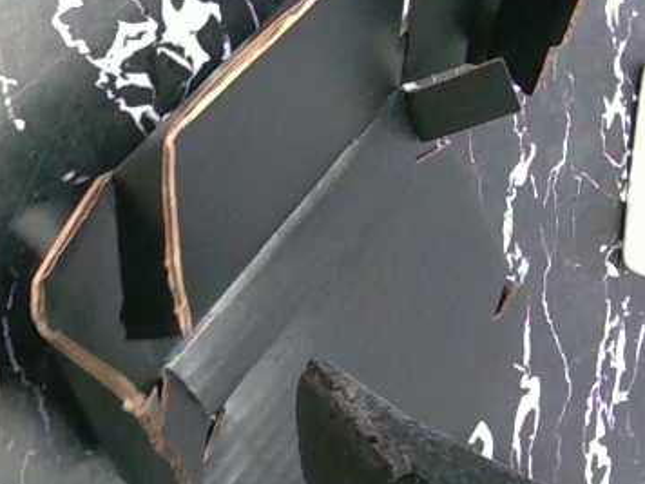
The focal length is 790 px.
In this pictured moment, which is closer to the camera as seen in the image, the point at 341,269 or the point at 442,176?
the point at 341,269

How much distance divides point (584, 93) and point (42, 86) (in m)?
0.266

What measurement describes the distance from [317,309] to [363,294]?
0.022m

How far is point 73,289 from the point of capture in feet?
0.464

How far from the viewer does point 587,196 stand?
0.385 meters

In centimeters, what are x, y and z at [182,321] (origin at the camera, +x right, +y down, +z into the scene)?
(-2.4, 1.4, 13.4)

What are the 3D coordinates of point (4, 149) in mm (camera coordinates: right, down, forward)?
(-72, -21, 169)

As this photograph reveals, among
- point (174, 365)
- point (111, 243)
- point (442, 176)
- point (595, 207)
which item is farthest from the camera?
point (595, 207)

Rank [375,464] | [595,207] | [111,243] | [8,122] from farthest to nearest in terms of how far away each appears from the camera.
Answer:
[595,207], [8,122], [111,243], [375,464]

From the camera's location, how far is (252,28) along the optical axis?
0.735ft

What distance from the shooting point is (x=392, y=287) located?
0.927ft

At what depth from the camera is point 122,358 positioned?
151 mm

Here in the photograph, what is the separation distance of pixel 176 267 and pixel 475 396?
22.2cm

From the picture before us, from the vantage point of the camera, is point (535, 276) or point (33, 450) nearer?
point (33, 450)

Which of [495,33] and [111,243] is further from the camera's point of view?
[495,33]

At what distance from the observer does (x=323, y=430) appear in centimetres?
12.2

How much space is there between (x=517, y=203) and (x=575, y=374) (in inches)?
4.02

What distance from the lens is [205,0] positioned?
0.210 meters

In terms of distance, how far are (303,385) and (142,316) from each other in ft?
0.104

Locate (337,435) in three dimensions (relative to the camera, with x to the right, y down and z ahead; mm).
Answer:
(2, 28, 113)

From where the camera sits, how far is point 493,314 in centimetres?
33.4

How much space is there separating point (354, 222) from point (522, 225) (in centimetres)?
10.8

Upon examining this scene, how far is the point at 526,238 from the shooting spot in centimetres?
34.8
